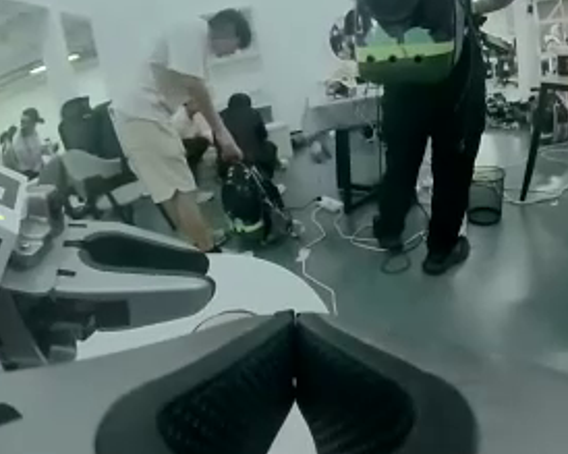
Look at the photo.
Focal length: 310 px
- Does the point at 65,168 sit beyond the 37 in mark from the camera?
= yes
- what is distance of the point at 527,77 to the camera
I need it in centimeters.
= 335
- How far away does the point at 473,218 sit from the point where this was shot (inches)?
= 69
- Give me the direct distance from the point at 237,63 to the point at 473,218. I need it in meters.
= 3.55
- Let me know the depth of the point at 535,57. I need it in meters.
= 3.18
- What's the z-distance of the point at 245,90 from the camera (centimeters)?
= 403
